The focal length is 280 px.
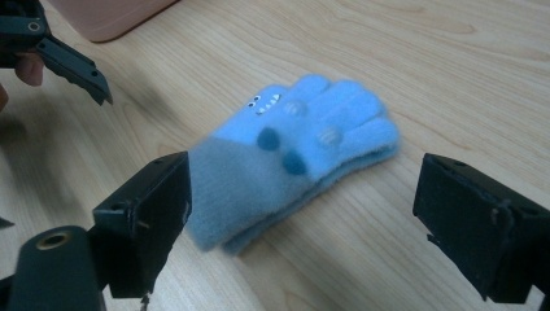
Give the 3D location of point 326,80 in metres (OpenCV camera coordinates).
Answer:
(0.035, -0.050, 0.188)

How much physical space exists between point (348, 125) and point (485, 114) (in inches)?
3.43

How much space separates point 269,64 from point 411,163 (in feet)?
0.420

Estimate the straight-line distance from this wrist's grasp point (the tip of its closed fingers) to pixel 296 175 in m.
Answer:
0.038

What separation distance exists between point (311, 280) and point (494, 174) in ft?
0.375

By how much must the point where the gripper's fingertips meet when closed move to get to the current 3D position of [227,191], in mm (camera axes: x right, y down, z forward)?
(-33, 12, 33)

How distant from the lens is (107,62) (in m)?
0.254

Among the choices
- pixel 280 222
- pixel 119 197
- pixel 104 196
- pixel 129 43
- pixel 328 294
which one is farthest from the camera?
pixel 129 43

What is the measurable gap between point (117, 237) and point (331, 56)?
0.196 meters

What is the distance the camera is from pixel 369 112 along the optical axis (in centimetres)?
16.4

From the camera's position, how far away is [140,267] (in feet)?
0.219

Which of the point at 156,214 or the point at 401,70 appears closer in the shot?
the point at 156,214

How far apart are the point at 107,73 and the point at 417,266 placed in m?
0.274

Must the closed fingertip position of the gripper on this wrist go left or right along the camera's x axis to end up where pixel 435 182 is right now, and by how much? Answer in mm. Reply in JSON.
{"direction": "right", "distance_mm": 40}

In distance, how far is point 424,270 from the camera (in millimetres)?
134

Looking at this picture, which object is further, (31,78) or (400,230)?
(31,78)

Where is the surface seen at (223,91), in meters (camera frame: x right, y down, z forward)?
(-0.039, -0.049, 0.214)

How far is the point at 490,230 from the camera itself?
6.6 centimetres

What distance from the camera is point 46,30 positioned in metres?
0.153

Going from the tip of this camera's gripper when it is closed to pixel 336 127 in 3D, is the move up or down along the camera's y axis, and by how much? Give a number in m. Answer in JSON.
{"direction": "up", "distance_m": 0.022}

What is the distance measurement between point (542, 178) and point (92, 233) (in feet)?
0.658

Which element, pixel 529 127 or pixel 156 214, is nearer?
pixel 156 214

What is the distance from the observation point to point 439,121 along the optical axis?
174mm

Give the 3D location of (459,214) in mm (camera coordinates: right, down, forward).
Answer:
(50, 16, 76)

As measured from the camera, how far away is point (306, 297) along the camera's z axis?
13.7cm

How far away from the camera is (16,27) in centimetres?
14.5

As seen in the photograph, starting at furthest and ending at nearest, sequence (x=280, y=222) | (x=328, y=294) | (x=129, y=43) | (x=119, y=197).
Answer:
(x=129, y=43) → (x=280, y=222) → (x=328, y=294) → (x=119, y=197)
